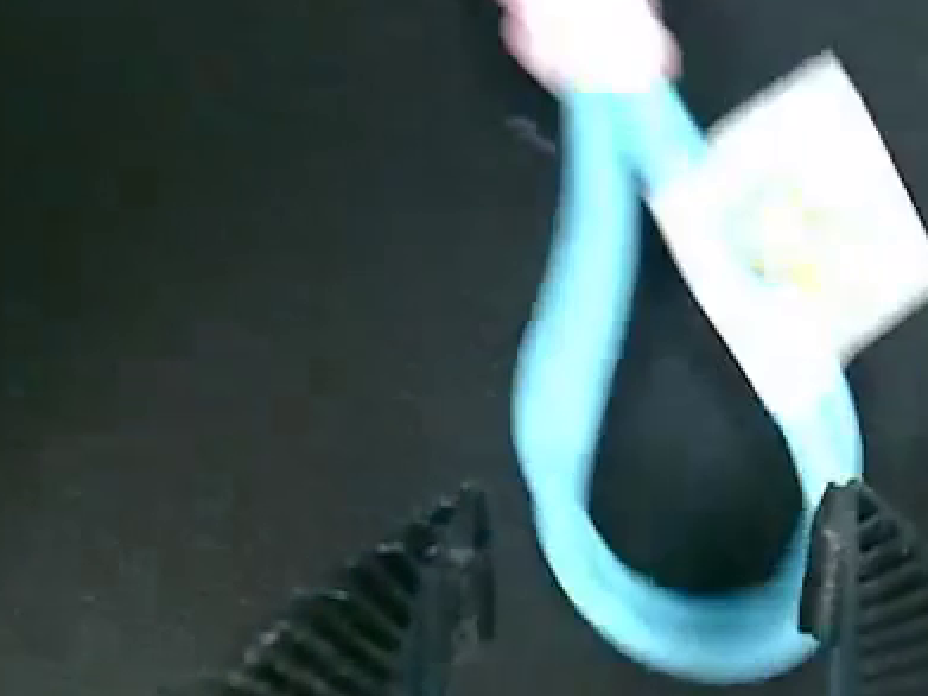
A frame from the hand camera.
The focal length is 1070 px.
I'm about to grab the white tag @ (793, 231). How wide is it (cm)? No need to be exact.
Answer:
approx. 3 cm
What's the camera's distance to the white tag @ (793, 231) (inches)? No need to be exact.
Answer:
approx. 6 in
